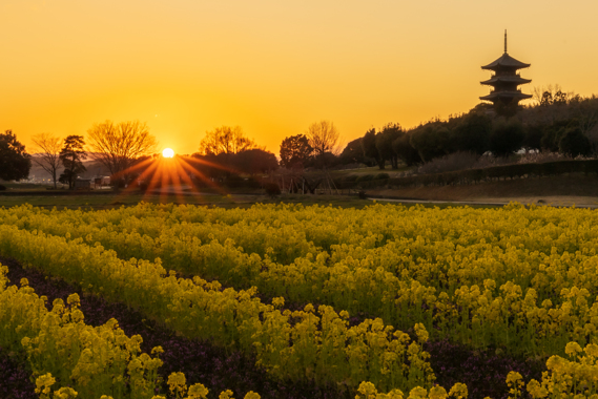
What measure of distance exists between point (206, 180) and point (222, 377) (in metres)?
63.7

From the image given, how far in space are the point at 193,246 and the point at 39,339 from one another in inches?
298

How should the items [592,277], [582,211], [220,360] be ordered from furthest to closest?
[582,211], [592,277], [220,360]

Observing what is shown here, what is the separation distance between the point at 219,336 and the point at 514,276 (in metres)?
5.42

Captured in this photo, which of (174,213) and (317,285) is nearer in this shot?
(317,285)

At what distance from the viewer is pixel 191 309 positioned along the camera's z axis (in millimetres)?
9779

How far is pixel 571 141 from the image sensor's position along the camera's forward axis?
6882 cm

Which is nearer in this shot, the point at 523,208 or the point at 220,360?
the point at 220,360

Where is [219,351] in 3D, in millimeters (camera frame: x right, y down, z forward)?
(-1066, 2037, 9347)

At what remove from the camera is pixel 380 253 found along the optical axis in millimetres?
14025

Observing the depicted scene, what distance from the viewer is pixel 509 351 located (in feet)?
29.9

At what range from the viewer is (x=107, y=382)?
280 inches

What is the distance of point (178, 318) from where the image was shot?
1007cm

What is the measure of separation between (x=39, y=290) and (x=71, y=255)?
91 cm

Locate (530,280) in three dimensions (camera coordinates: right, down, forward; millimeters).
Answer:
(4014, 1416, 11877)

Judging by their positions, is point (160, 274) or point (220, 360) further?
point (160, 274)

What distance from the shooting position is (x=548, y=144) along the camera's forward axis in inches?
2927

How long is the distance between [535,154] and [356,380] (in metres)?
64.6

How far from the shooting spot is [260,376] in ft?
27.4

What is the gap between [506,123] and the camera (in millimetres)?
75282

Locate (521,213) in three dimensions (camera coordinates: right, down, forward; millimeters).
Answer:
(7424, 477, 22776)

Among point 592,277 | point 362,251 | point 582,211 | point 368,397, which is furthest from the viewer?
point 582,211

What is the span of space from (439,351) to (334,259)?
5322mm
